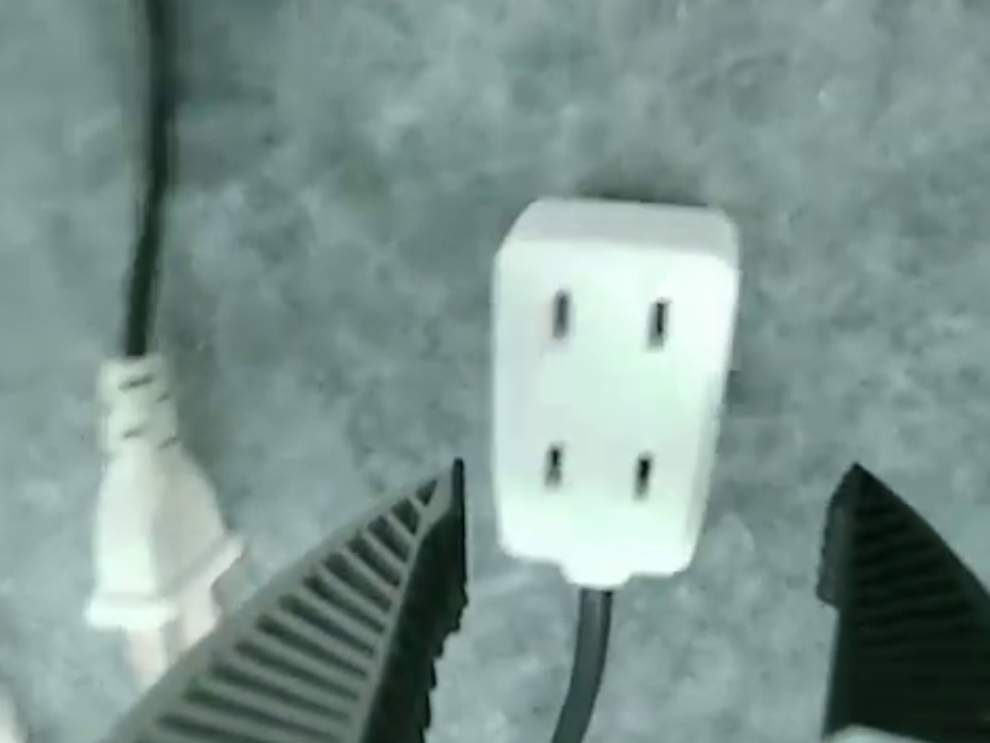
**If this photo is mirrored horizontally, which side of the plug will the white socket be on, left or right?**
left

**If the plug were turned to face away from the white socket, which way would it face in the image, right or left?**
left

